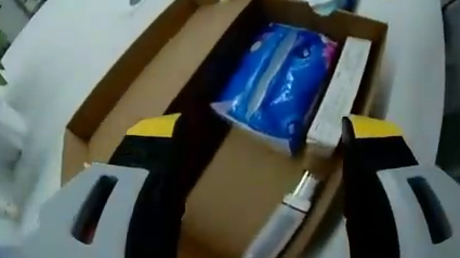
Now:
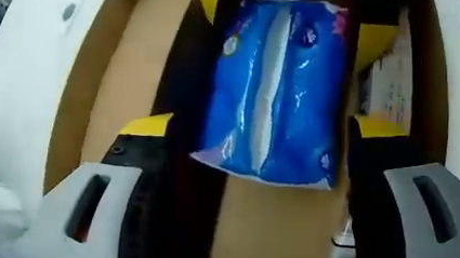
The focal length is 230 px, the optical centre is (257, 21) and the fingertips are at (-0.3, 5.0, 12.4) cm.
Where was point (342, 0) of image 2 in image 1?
[334, 36]
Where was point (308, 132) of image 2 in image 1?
[286, 104]
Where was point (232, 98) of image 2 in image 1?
[247, 74]
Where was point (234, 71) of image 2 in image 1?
[253, 60]
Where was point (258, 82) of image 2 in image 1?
[265, 69]
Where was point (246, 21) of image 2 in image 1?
[269, 34]
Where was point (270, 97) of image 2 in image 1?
[269, 79]
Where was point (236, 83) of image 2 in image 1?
[252, 67]
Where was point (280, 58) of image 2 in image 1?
[282, 59]
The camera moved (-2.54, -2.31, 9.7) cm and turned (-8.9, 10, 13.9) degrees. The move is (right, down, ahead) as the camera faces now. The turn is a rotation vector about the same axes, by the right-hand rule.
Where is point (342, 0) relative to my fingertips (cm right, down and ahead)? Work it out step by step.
In image 1: (334, 36)
Lens distortion: small
With the camera's turn undone = (334, 36) rotated by (8.9, -10, -13.9) degrees = (289, -13)
Parallax in x = 289 - 342 = -53 px
Pixels from centre = 289 - 257 = 32 px
Depth = (focal length * move right - pixels from centre * move ahead) / parallax = (230 * (-2.54) - 32 * 9.7) / (-53) = (-584.2 - 310.4) / (-53) = -894.6 / (-53) = 16.9 cm
Right of the camera: about 6.6 cm
Down from the camera: about -1.6 cm
Offset = (right, down, depth) - fingertips = (6.6, -1.6, 16.9) - (-0.3, 5.0, 12.4) = (6.9, -6.6, 4.5) cm
Would the fingertips close on that exact spot? no
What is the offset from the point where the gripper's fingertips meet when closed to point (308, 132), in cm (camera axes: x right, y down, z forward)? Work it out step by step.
In image 1: (286, 104)
Lens distortion: too large to triangulate
Depth by eye: about 12.3 cm
Right of the camera: about 3.0 cm
Down from the camera: about 6.6 cm
Offset = (right, down, depth) - fingertips = (3.0, 6.6, 12.3) - (-0.3, 5.0, 12.4) = (3.3, 1.6, -0.1) cm
Would the fingertips close on that exact spot? maybe
